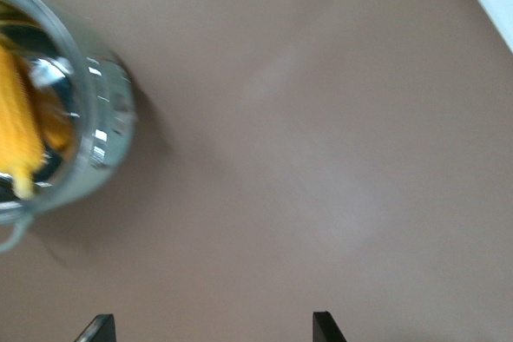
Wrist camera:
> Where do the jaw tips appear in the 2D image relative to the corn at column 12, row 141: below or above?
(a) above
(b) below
b
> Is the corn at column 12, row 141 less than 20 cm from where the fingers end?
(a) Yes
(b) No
b
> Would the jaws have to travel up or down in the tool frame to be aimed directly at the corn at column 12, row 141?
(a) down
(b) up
b
